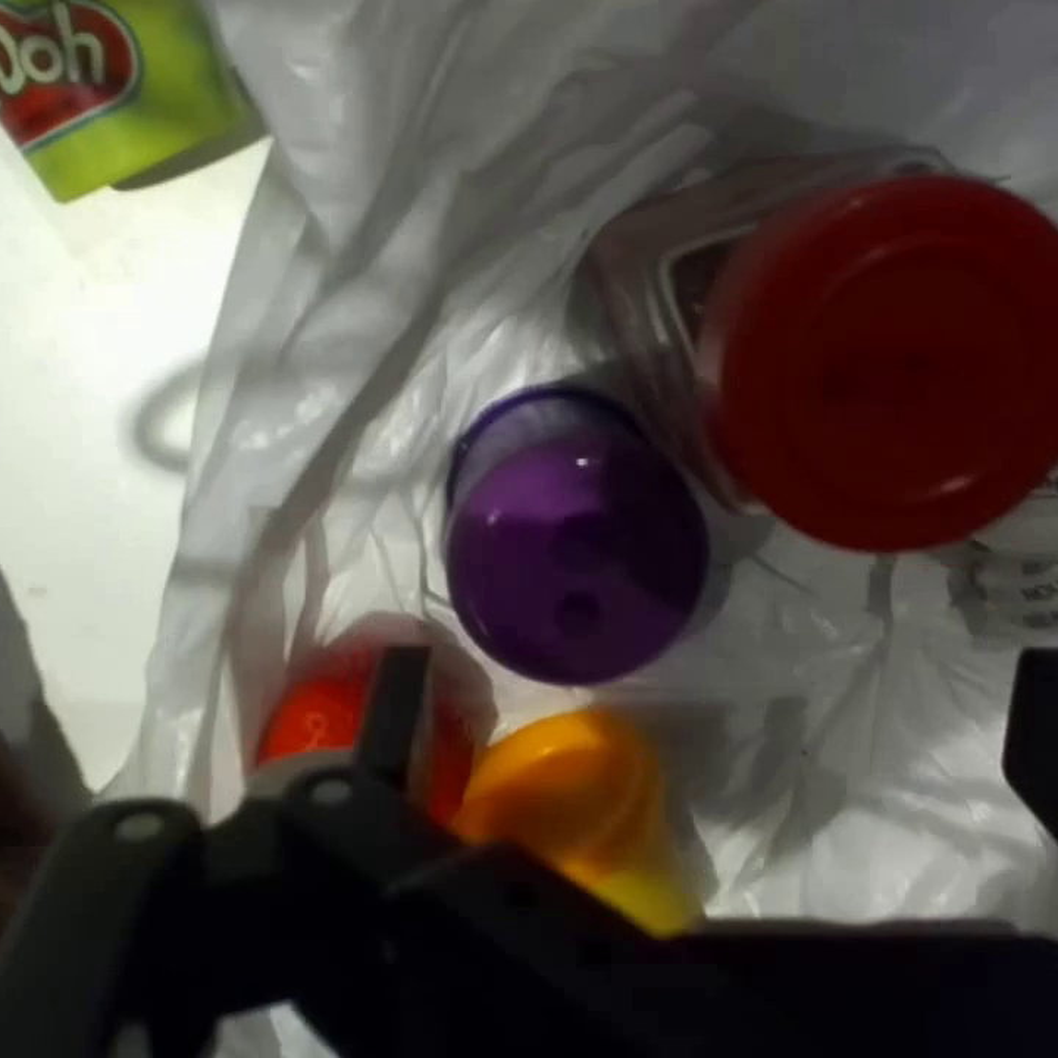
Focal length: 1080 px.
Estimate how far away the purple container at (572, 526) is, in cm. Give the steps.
True size ~ 4.3 cm
Edges: (447, 536), (706, 536)
Size in the image = 706 - 447 = 259 px
Distance from the camera = focal length * true size / size in the image = 1080 * 4.3 / 259 = 17.9 cm
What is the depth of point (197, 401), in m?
0.225
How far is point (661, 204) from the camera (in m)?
0.191
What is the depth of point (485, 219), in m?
0.183
